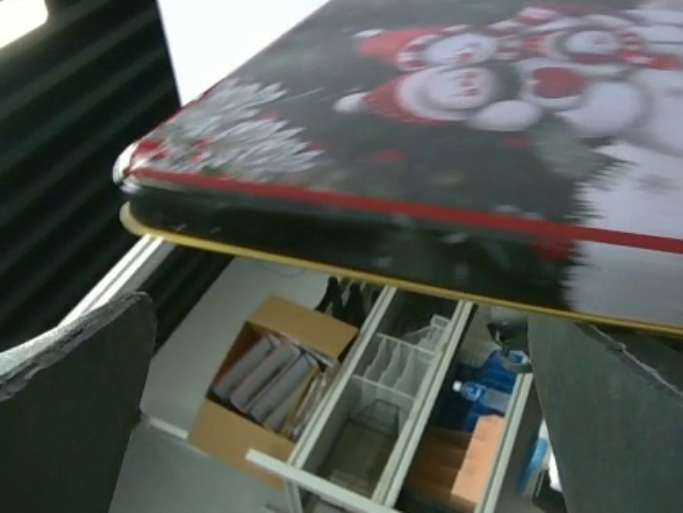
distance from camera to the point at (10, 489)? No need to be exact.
9 cm
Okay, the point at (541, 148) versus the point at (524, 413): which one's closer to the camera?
The point at (541, 148)
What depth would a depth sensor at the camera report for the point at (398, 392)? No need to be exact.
236 cm
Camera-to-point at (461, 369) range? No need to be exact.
253 cm
